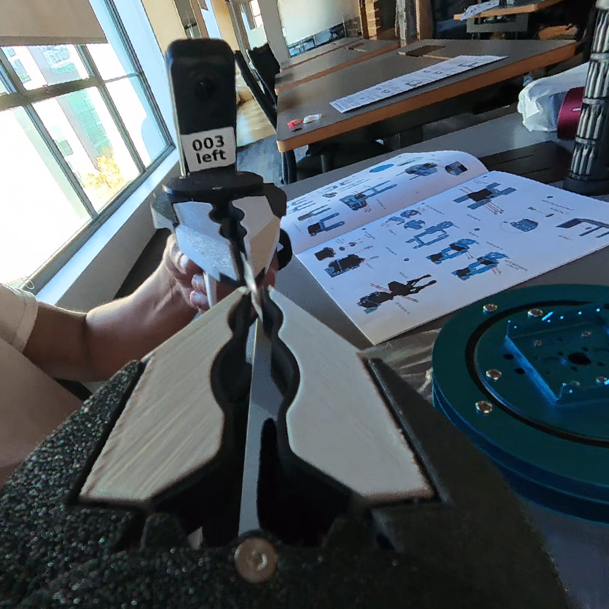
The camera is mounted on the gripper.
What's the depth of the open manual seen at 461,231 in this frame?
438 mm.
What's the range from the camera to the spot at 21,155?
2092 mm.
Quick one: depth of the spot at 130,64?
4100 mm.
Between the spot at 311,162 and the open manual seen at 461,231, what's the distance?
1467 mm.
Estimate depth: the spot at 210,360.
91 mm.
What is the depth value of the spot at 85,430?
69 mm.
Order the spot at 117,45 and the spot at 311,162 by distance to the camera: which is closest?
The spot at 311,162.
depth from camera for the spot at 235,423
295 mm.
